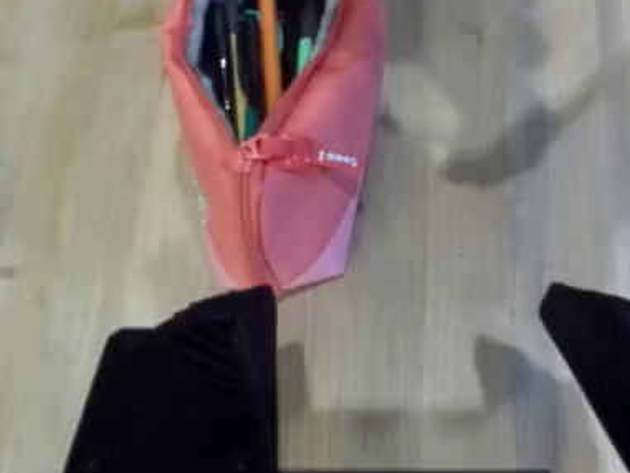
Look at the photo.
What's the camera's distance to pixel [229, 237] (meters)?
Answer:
about 0.312 meters
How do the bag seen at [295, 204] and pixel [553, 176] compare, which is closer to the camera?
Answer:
the bag seen at [295, 204]
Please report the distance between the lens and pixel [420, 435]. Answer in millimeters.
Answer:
about 325 millimeters
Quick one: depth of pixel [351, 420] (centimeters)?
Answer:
about 33.0 centimeters
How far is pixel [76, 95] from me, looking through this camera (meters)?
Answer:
about 0.422 meters
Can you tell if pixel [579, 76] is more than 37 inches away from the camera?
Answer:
no
